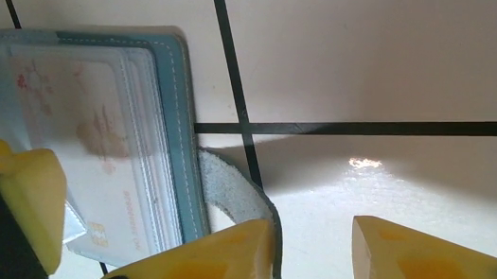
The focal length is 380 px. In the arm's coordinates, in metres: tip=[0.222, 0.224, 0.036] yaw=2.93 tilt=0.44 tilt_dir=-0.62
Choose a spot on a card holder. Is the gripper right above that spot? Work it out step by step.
Card holder: pixel (104, 99)
Going straight down, the gripper lands at: (343, 187)
Gap right in the picture ≈ -0.086 m
Gap up in the picture ≈ 0.023 m
Picture right, in the arm's axes = (cos(yaw), sin(yaw)) = (cos(2.93), sin(2.93)) = (-0.978, 0.210)
Picture up, in the arm's axes = (-sin(yaw), cos(yaw)) = (-0.210, -0.978)
Move = gap right · picture right + gap up · picture up = -0.086 · (-0.978, 0.210) + 0.023 · (-0.210, -0.978) = (0.079, -0.041) m
New position = tip + move = (0.222, 0.224) + (0.079, -0.041) = (0.301, 0.183) m
Length of the move = √(0.079² + (-0.041)²) = 0.089 m
Lined up (within 0.02 m)? 0.089 ≥ 0.02, so no
